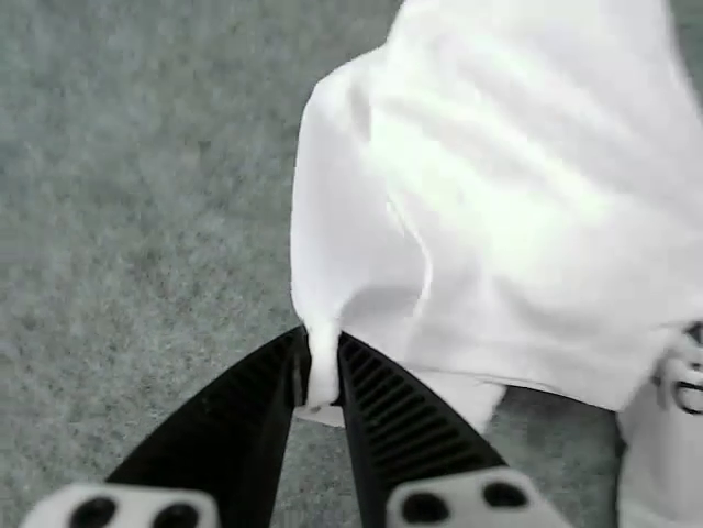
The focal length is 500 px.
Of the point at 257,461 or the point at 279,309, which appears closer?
the point at 257,461

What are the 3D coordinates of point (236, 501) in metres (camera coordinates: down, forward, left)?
(0.038, 0.079, 0.016)

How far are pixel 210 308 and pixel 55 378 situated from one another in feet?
0.238

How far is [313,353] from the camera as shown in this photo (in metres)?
0.126

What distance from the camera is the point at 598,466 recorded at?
19.6 centimetres

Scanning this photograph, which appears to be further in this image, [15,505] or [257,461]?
[15,505]

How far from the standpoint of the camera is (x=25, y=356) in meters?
0.209

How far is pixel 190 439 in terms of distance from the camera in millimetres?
91

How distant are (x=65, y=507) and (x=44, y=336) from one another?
0.160 metres

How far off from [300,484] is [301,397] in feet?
0.336

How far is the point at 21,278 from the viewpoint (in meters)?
0.209

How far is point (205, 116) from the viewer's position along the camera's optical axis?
0.199 meters

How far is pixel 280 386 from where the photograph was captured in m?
0.108

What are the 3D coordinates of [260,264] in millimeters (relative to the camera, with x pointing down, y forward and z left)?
(2, 201, 31)

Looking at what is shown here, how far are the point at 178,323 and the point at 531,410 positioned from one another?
14.5 cm

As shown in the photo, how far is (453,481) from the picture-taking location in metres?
0.077

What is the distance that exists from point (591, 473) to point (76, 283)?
0.723ft

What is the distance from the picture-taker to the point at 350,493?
204mm

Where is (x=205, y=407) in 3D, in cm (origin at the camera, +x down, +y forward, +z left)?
(2.9, 9.9, 2.6)

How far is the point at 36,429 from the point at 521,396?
200mm
